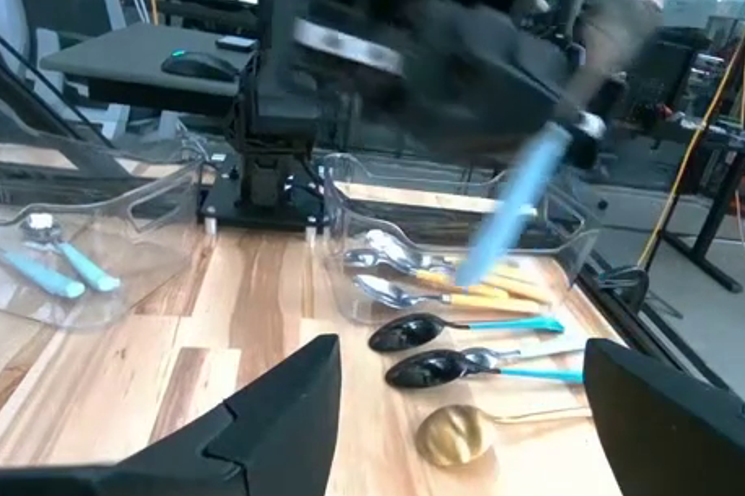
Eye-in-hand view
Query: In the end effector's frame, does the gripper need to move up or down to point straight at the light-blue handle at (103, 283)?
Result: Down
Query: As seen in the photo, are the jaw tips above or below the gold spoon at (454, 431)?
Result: Above
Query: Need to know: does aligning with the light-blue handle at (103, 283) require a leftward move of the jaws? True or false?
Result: True
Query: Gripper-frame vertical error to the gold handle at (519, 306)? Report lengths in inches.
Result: 6.9 inches down
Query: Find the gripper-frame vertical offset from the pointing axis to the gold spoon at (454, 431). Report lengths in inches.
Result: 7.4 inches down
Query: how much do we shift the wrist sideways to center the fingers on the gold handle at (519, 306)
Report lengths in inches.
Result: 3.3 inches to the right
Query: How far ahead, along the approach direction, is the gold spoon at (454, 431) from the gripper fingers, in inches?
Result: 8.4 inches
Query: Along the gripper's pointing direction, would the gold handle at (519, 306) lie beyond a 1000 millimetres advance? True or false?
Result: False
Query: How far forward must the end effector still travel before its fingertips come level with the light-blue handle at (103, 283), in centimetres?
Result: 28.7 centimetres
